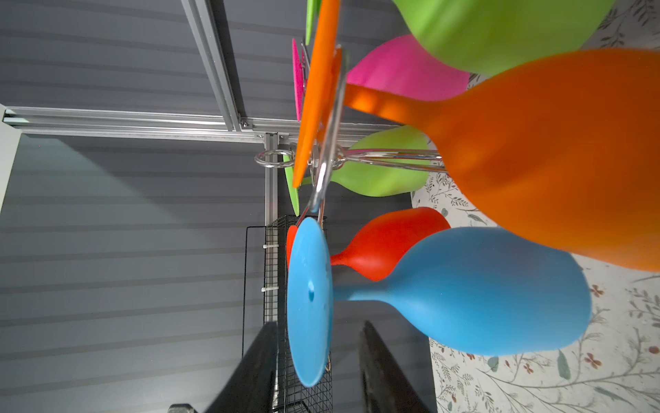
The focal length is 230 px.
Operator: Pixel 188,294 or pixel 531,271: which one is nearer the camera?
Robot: pixel 531,271
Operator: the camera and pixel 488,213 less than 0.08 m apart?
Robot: No
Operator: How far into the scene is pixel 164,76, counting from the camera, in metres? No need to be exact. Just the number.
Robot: 0.45
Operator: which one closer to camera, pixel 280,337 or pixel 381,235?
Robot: pixel 381,235
